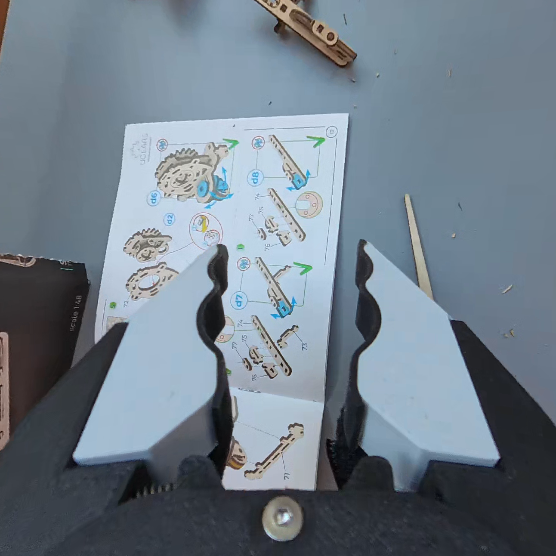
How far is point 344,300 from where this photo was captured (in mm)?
177

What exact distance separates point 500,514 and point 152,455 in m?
0.058

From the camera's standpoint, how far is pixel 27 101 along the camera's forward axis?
0.253m

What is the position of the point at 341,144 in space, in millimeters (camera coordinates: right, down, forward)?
(35, -71, 183)

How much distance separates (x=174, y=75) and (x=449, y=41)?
15.8 centimetres

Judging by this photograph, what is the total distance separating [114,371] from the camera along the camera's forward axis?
80 millimetres

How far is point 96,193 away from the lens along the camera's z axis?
230 millimetres

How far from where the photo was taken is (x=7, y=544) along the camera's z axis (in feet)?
0.174

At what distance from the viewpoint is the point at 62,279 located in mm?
206

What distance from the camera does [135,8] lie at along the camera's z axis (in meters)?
0.231

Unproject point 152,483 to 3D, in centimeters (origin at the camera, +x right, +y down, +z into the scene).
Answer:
(-2.3, 3.9, 6.6)

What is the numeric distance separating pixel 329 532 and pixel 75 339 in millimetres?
222

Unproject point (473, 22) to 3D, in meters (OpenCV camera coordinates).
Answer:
(0.097, -0.127, 0.167)

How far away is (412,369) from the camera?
0.077 metres

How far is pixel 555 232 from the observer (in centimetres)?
15.1
